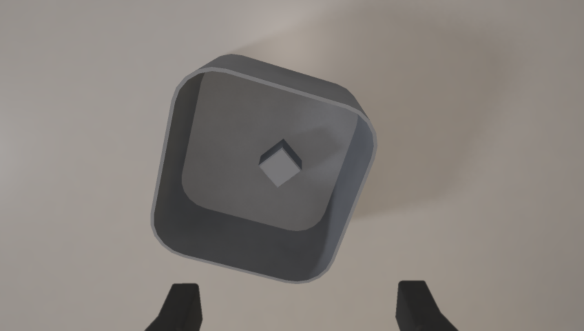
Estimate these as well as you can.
**Which is further off, the spot at pixel (426, 33) or the spot at pixel (254, 295)?**
spot at pixel (254, 295)

**How far off is the cube at (280, 163) from whoever took this picture in cm? Leave out the unit.**
26.4

**Camera distance of the bin at (228, 181) in cm? Leave out the unit.**
29.2

**Which is more close to camera, the spot at pixel (339, 298) or the spot at pixel (255, 10)?**
spot at pixel (255, 10)

**Estimate the true distance between the bin at (228, 181) and the cube at (280, 163). Use cm. Leave out the unit.**
5.0

**Check whether the distance from the camera to the spot at pixel (474, 277) exceeds 20 cm.**
Yes

**How far back from the lens is the spot at pixel (361, 73) in cm? Leave out the unit.**
26.5

**Depth reading at the spot at pixel (554, 259) in cm? Leave out the unit.**
31.7

